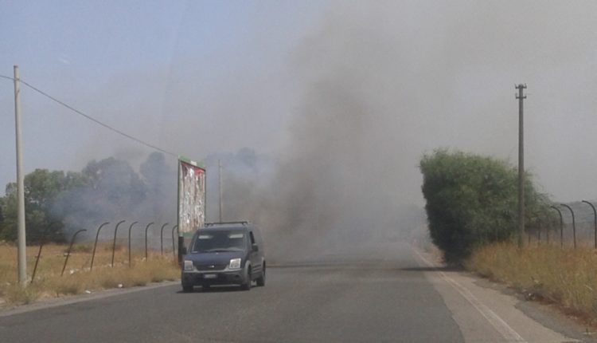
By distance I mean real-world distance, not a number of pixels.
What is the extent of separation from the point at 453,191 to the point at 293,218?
1838 centimetres

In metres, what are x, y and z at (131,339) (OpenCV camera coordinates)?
(-2.67, 2.68, 13.82)

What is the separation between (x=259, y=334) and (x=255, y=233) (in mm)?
14958

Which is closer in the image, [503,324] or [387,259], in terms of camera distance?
[503,324]

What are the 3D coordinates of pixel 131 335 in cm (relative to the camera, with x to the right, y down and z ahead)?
(-278, 273, 1441)

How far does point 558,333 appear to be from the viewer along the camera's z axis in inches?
606

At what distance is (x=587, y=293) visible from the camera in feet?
59.7

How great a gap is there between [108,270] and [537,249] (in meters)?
16.5

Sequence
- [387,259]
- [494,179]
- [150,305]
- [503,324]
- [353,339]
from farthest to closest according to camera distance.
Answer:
[387,259] → [494,179] → [150,305] → [503,324] → [353,339]

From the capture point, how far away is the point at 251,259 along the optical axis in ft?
90.4

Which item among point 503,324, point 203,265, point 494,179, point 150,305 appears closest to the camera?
point 503,324

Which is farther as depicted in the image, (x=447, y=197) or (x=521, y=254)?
(x=447, y=197)

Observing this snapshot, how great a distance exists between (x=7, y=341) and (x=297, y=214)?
50059mm

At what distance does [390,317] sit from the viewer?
17.4m

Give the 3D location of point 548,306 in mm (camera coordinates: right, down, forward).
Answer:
(6197, 3340, 21375)

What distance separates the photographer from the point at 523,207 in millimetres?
42156

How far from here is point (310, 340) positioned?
13742mm

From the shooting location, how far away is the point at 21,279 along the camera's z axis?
25.8 metres

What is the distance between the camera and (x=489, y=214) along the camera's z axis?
46.8 metres

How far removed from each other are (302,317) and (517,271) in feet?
46.3

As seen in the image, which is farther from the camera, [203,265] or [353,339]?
[203,265]

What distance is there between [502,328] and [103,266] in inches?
1097

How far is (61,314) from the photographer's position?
1919 centimetres
